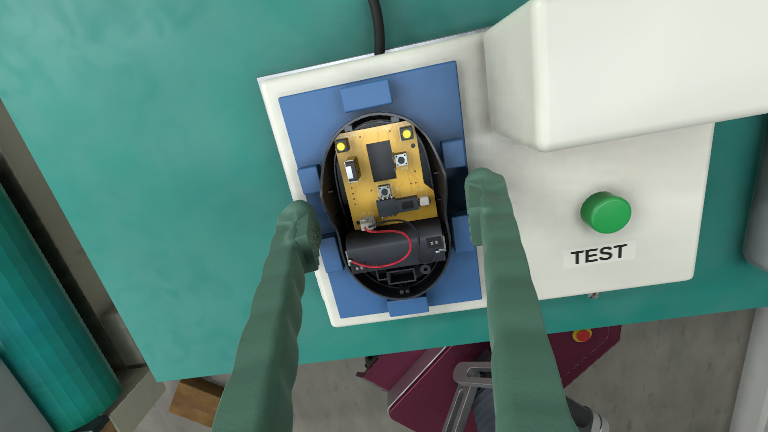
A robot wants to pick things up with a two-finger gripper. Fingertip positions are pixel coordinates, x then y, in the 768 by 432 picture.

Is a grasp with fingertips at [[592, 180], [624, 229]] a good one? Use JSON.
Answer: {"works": true}

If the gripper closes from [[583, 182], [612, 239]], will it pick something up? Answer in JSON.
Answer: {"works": true}

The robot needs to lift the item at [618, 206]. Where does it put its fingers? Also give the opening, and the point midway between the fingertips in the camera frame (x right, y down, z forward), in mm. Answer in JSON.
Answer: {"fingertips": [[576, 241], [629, 175]], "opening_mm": 43, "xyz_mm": [118, -3, 181]}

